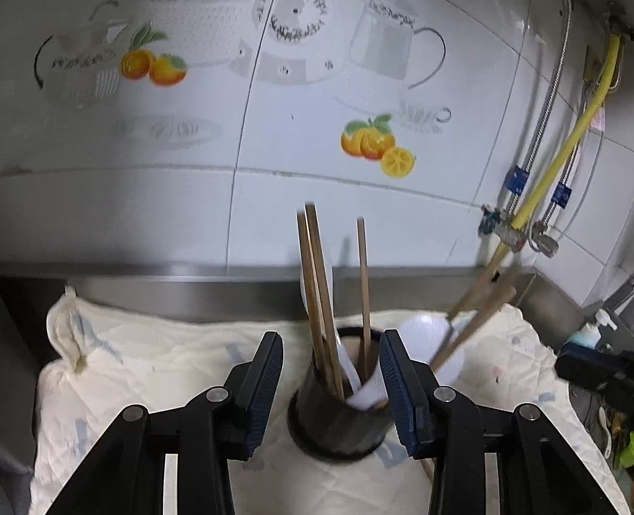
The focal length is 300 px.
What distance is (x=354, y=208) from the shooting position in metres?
0.335

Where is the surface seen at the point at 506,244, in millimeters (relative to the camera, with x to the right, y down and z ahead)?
(285, -21, 380)

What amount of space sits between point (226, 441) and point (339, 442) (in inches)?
8.41

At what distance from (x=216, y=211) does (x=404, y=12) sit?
289 millimetres

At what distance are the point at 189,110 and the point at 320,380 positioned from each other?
25.8 centimetres

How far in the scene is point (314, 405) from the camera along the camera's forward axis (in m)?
0.230

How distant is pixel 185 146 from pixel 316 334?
0.679ft

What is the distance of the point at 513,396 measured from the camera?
0.357m

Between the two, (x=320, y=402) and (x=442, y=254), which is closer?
(x=320, y=402)

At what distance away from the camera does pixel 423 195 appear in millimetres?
355

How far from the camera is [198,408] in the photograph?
6.9cm

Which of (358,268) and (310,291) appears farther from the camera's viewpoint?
(358,268)

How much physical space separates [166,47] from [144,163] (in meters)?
0.110

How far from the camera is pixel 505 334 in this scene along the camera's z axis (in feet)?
1.567

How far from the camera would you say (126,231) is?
0.261 m

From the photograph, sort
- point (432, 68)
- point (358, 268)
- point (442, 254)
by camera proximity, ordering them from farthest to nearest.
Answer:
point (442, 254) → point (358, 268) → point (432, 68)

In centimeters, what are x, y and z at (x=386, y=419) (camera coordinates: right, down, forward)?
(5.5, 13.2, 20.9)

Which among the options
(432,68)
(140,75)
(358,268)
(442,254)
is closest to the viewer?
(140,75)

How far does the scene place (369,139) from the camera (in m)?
0.292

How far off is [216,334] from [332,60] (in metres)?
0.317

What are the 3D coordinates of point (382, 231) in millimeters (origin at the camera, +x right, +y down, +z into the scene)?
(83, -33, 367)

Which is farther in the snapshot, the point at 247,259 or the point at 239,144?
the point at 247,259

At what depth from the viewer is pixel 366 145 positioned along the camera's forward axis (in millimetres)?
296
